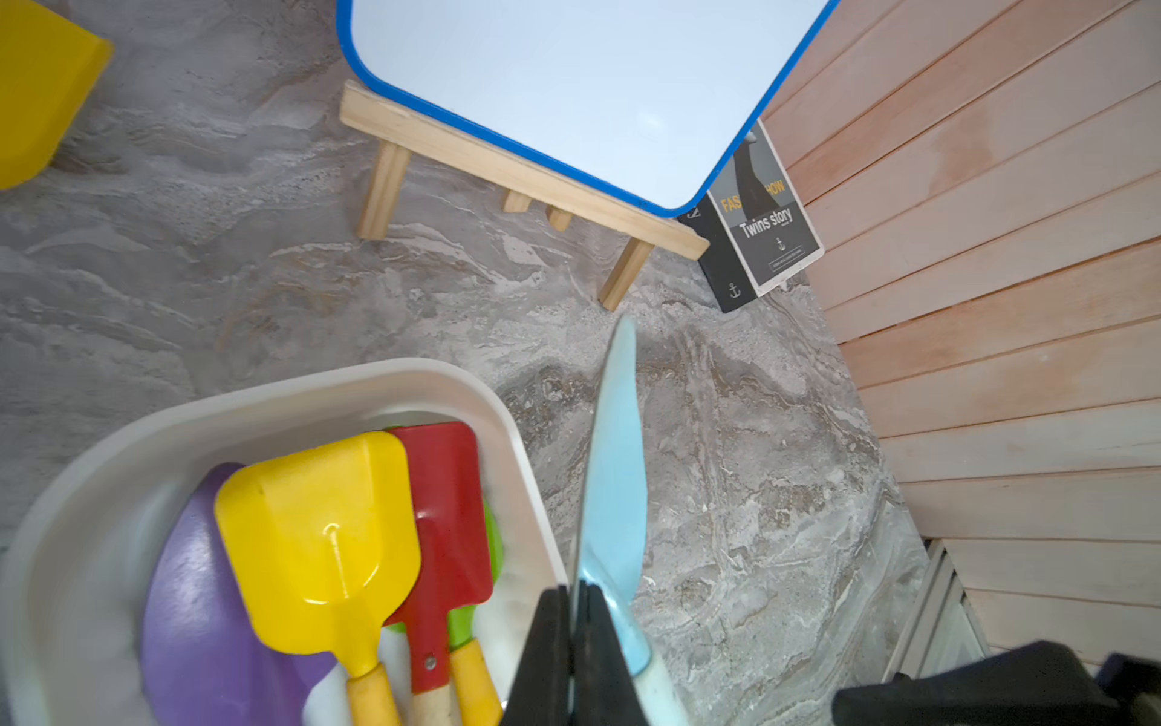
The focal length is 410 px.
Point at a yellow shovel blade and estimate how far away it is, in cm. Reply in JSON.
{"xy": [316, 518], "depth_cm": 18.2}
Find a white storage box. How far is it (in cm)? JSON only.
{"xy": [94, 530], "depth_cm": 14.5}
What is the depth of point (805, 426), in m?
0.449
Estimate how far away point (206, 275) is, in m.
0.202
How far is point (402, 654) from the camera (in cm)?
20.9
